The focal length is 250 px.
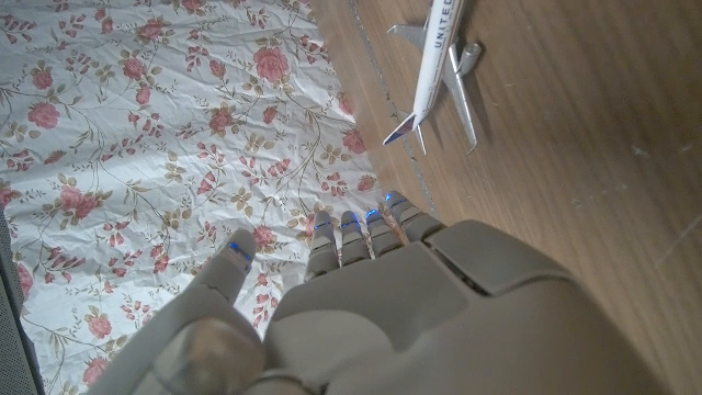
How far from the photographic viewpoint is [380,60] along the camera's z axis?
0.306 m

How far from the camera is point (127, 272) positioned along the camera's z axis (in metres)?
0.520

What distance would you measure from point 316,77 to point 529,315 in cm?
63.3

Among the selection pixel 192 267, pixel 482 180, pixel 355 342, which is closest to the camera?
pixel 355 342

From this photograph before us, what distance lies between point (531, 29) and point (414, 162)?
8.01 inches

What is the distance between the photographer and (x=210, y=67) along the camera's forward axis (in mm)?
592

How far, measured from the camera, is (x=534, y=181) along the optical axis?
14.6cm

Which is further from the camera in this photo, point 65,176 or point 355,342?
point 65,176

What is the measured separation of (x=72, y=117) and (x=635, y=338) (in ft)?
3.094

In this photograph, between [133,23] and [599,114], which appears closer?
[599,114]

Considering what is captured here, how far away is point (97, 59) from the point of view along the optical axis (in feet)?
1.939

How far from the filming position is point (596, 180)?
0.113m

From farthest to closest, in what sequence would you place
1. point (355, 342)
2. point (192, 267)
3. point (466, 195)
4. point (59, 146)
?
point (59, 146)
point (192, 267)
point (466, 195)
point (355, 342)

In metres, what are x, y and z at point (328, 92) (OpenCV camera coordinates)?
(-0.041, -0.245, 0.593)

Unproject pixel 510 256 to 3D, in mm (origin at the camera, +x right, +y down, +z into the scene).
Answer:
(41, 12, 61)

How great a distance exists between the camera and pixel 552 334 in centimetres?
4.5

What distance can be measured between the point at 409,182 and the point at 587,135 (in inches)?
9.89

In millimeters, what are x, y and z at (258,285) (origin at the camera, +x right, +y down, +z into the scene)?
(-183, 159, 514)

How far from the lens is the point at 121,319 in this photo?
52.0 centimetres

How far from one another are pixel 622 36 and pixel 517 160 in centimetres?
7.3

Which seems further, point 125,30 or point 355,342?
point 125,30

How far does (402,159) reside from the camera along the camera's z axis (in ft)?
1.182

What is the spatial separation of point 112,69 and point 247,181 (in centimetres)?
41.5
